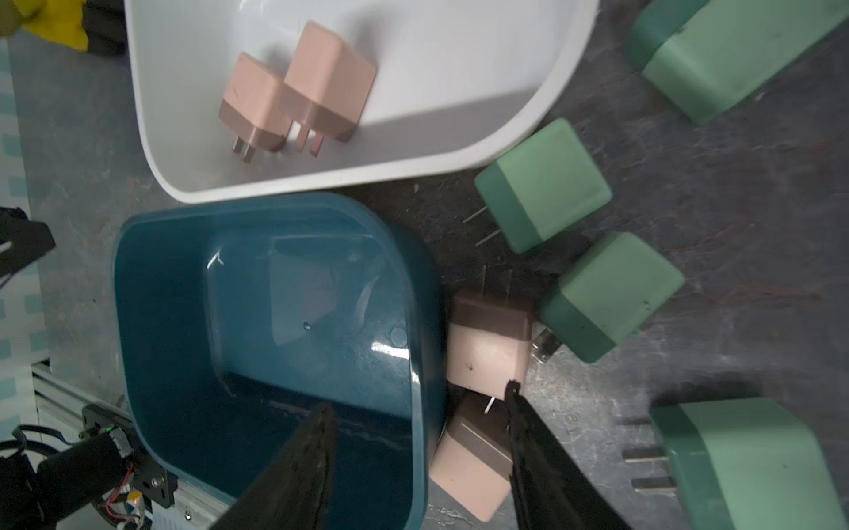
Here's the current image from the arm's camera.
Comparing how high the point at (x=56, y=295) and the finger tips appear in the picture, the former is higher.
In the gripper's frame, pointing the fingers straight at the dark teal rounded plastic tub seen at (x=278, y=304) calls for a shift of 4.5 inches to the left and 2.0 inches down.
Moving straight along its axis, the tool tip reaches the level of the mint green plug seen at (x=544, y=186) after 2.7 inches.
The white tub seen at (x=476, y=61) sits 6.6 inches from the gripper's fingertips.
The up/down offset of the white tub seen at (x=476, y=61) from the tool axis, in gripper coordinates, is 4.1 inches up.
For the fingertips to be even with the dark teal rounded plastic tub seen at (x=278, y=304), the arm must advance 5.4 inches.
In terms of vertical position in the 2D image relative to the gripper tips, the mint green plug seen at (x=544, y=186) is further up.
